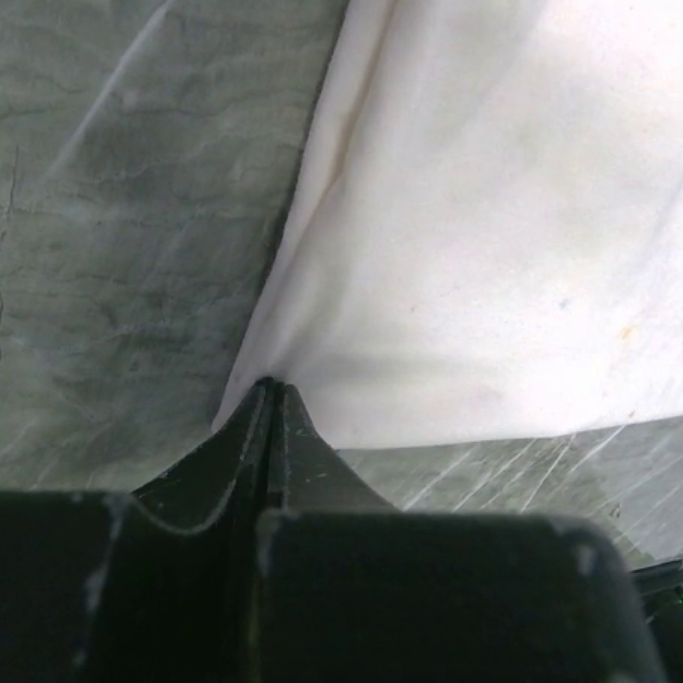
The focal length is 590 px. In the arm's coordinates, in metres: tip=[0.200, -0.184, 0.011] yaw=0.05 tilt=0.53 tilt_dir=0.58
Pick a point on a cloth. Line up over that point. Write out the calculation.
Cloth: at (532, 246)
Going straight down, the gripper lands at: (274, 394)
Gap right in the image ≈ 0.072 m
Gap up in the image ≈ 0.028 m
Image right, in the arm's axes = (cos(yaw), sin(yaw)) = (cos(0.05), sin(0.05)) = (0.999, 0.050)
Image up, in the arm's axes = (-sin(yaw), cos(yaw)) = (-0.050, 0.999)
Move = gap right × image right + gap up × image up = 0.072 × (0.999, 0.050) + 0.028 × (-0.050, 0.999) = (0.071, 0.032) m
New position = tip + move = (0.200, -0.184) + (0.071, 0.032) = (0.271, -0.152) m
Length of the move = √(0.071² + 0.032²) = 0.078 m
Lined up before moving (within 0.02 m)? 0.078 ≥ 0.02, so no
